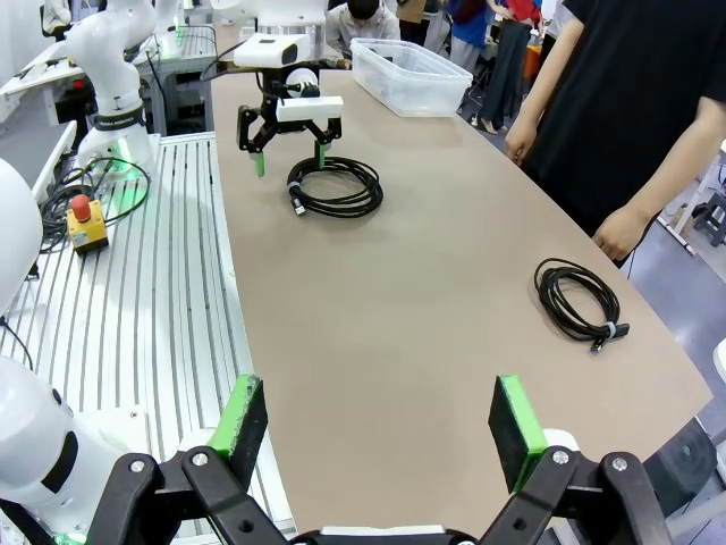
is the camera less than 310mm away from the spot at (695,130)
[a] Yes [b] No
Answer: [b] No
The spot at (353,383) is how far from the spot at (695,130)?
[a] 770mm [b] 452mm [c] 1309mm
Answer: [a] 770mm
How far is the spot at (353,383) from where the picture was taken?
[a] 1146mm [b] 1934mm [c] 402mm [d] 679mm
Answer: [c] 402mm
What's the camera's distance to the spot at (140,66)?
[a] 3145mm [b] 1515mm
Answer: [b] 1515mm
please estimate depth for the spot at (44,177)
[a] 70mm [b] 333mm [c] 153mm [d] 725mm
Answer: [d] 725mm
